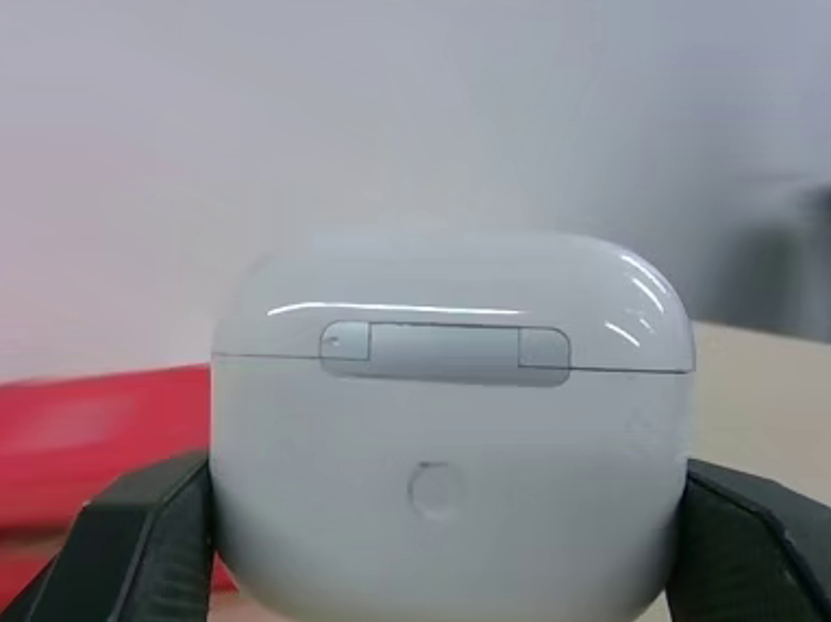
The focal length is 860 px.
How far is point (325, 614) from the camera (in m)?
0.094
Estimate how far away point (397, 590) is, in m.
0.092
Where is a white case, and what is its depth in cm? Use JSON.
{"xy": [449, 444], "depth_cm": 8.9}
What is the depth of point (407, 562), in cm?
9.1
